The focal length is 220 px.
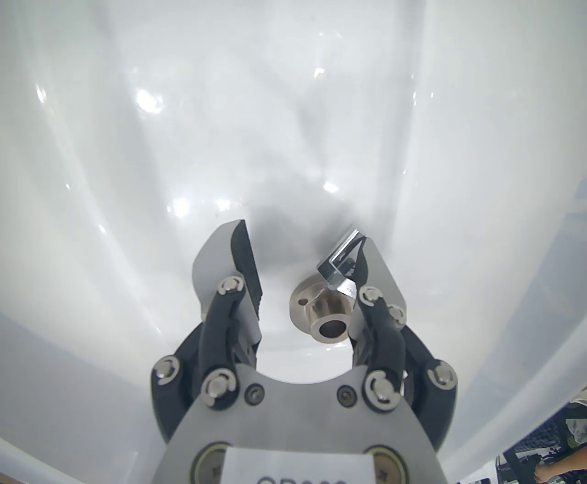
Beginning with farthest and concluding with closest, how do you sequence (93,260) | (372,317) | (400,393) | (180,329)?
(180,329), (93,260), (372,317), (400,393)

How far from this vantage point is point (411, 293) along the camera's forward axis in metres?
0.157

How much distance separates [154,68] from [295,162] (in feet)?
0.229

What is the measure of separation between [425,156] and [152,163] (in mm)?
136

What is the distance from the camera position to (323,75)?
0.090m

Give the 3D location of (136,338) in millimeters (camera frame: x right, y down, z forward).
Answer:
(-118, 73, 164)

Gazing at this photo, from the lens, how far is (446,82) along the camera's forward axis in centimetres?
9.2

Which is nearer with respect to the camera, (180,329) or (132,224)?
(132,224)

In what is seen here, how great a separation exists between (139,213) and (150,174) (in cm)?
2.4

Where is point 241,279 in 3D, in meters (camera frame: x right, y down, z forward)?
(-0.020, 0.015, 0.091)

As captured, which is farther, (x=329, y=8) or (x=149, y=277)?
(x=149, y=277)

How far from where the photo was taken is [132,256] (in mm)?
128

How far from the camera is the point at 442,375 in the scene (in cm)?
6.6

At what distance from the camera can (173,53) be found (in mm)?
82

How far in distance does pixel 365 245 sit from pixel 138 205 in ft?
0.401

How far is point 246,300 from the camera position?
8.8 centimetres

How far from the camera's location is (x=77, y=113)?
9.0 cm

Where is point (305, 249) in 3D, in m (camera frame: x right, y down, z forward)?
(0.010, 0.003, 0.133)

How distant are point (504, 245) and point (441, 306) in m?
0.061

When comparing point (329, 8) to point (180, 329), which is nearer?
point (329, 8)

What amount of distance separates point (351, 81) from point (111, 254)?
15.7cm

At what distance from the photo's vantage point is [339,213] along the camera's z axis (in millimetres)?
123

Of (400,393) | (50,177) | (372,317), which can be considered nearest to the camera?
(400,393)
